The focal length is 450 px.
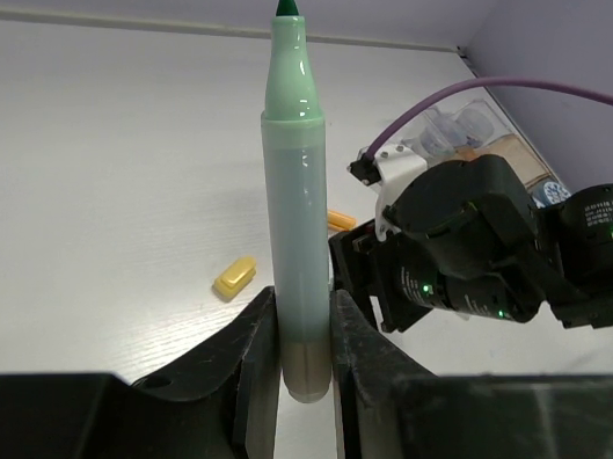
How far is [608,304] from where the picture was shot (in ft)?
0.799

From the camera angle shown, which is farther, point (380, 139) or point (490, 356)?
point (490, 356)

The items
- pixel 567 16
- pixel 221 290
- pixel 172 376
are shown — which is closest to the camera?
pixel 172 376

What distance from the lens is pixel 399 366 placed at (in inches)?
3.20

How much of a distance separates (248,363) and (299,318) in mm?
30

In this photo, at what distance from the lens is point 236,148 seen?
21.62 inches

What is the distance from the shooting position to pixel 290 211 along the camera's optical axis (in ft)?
0.337

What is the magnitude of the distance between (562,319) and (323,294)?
0.702ft

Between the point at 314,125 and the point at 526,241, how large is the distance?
7.96 inches

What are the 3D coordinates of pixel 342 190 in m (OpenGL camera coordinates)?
(0.046, 0.048, -0.573)

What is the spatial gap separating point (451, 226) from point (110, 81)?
45.5 centimetres

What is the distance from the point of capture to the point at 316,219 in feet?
0.346

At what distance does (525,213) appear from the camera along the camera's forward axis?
25.1cm

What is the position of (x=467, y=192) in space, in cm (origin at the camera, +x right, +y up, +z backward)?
(9.0, 2.0, -25.0)

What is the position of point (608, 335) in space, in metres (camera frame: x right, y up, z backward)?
(0.418, -0.146, -0.600)

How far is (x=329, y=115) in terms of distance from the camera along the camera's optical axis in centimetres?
64.9

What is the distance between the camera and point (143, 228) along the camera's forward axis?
445 millimetres

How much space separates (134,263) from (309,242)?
0.354 meters

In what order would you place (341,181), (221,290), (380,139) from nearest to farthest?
(380,139), (221,290), (341,181)

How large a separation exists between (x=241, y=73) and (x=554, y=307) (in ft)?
1.676

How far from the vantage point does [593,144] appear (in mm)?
774

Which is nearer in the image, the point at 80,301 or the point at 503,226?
the point at 503,226
